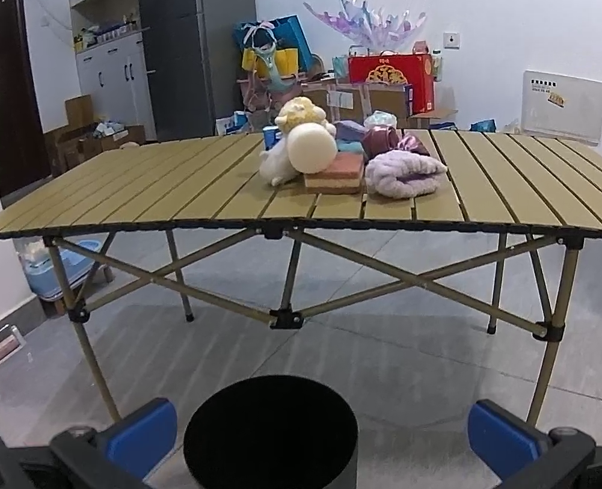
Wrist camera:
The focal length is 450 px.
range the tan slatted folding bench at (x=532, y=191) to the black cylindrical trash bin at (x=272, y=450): 55.5 cm
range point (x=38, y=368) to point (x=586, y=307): 161.8 cm
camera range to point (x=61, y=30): 320.3 cm
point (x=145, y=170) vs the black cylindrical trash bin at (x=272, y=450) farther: point (x=145, y=170)
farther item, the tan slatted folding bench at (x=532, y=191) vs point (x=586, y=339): point (x=586, y=339)
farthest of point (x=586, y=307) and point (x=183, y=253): point (x=183, y=253)
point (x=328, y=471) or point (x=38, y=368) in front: point (x=328, y=471)
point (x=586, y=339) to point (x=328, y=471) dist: 81.2 cm
